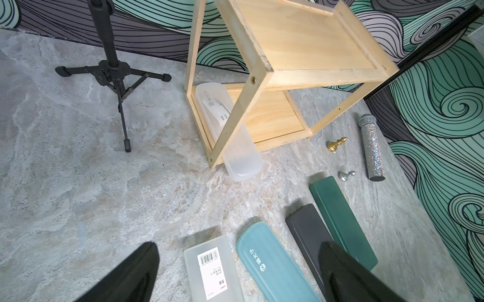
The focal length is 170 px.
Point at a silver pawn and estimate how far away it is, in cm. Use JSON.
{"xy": [343, 175], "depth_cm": 46.5}
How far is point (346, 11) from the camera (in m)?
0.336
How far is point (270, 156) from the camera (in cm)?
41.2
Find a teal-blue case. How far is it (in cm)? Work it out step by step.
Pixel: (276, 273)
Edges: (256, 283), (292, 259)
Size in the image = √((292 - 256)² + (283 - 259)²) = 43 px
True size ≈ 7.6 cm
Distance = focal length · true size / size in the image = 170 · 7.6 / 43 = 30.0 cm
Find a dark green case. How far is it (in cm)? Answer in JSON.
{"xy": [343, 227], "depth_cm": 37.5}
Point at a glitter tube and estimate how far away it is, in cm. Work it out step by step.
Pixel: (367, 123)
Edges: (366, 114), (376, 181)
Size in the image = √((376 - 366)² + (181 - 114)²) = 68 px
True size ≈ 22.2 cm
Distance = focal length · true size / size in the image = 170 · 22.2 / 68 = 55.5 cm
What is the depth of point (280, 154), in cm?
42.6
